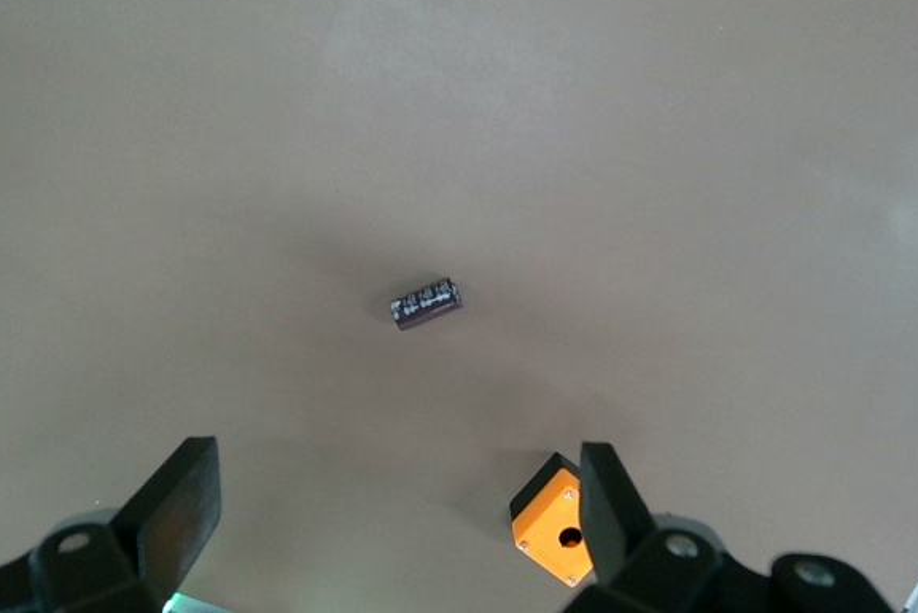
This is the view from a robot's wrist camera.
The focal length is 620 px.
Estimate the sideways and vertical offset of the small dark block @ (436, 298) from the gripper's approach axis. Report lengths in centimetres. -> 0.6 centimetres right and 4.7 centimetres down
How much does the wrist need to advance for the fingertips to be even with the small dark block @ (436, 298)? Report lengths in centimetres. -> 40.0 centimetres
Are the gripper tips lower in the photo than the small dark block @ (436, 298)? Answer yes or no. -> yes
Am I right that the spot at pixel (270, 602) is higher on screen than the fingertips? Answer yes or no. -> no
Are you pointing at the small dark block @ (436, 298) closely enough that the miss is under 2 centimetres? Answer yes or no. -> no
